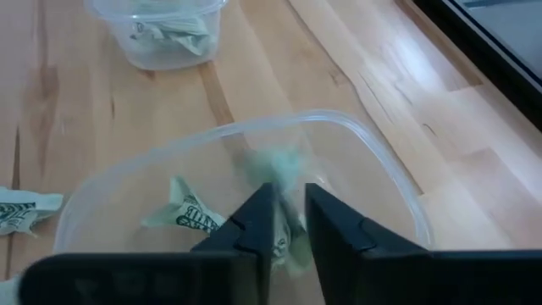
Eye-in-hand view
> From where the camera stands, is point x=276, y=248 or point x=57, y=20 closer? Reply in plain English.
Looking at point x=276, y=248 and point x=57, y=20, what sits nearer the lens is point x=276, y=248.
> From where the camera stands, is point x=223, y=137 or point x=168, y=208 closer? Reply in plain English.
Looking at point x=223, y=137 and point x=168, y=208, what sits nearer the lens is point x=168, y=208.
> From where the camera stands, is point x=400, y=59 or point x=201, y=108 closer? Reply in plain English.
Looking at point x=400, y=59 and point x=201, y=108, what sits nearer the lens is point x=201, y=108.
> Tell me how far into the scene point x=172, y=201 sits, measured from the camera. Reply in plain English.
In camera coordinates, point x=172, y=201 has a depth of 134 mm.
> What's the as-the-crow-flies distance from point x=276, y=248 to point x=172, y=201? Reply in plain English.
In the real scene, point x=276, y=248 and point x=172, y=201 are separated by 55 mm, point to point.
> Calculate the distance from point x=400, y=59 to point x=168, y=208. Reply in plain English.
The segment joining point x=400, y=59 and point x=168, y=208 has a length of 225 mm.
> Roughly how far is point x=57, y=20 from point x=223, y=137 in the actual scene? Reply in plain English.
The 3D distance between point x=57, y=20 and point x=223, y=137 comes to 177 mm.
